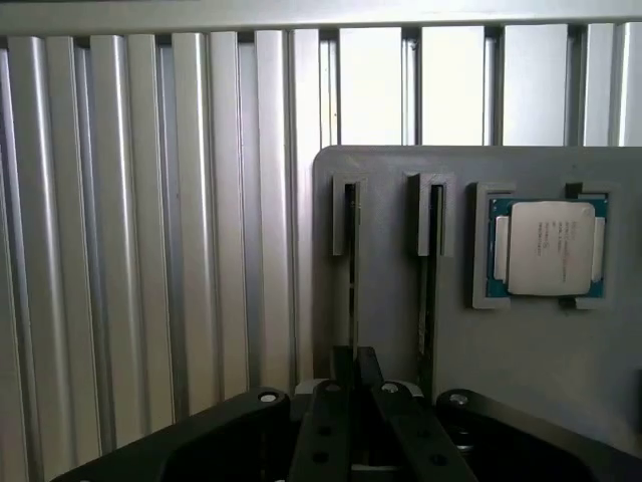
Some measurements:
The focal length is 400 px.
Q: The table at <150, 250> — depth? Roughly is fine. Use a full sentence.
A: Seen from the camera, the table at <150, 250> lies at a depth of 0.20 metres.
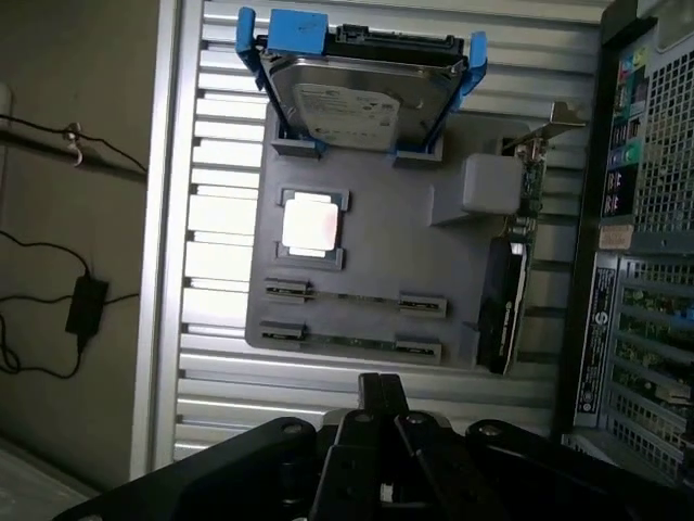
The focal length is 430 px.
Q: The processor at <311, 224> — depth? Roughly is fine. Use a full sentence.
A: Seen from the camera, the processor at <311, 224> lies at a depth of 0.34 metres.
